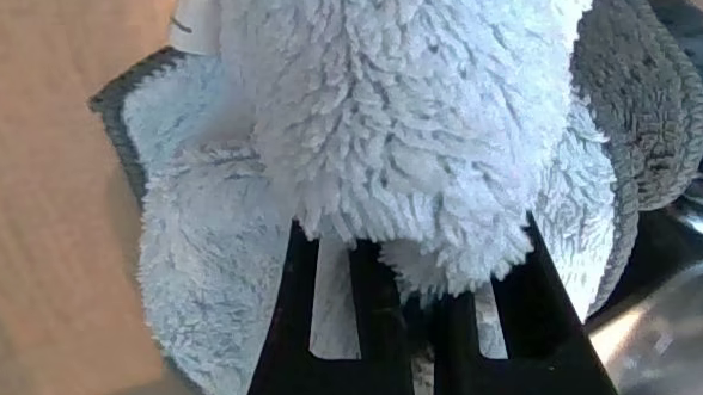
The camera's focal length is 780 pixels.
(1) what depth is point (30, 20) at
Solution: Roughly 35.8 centimetres
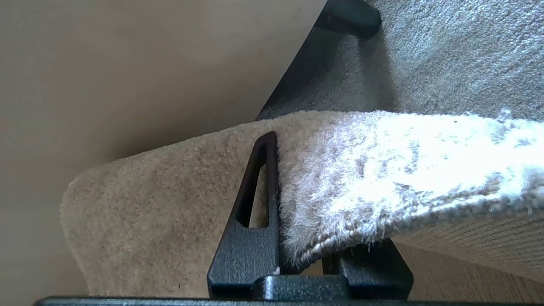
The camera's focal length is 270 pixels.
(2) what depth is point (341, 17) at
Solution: Roughly 27.8 centimetres
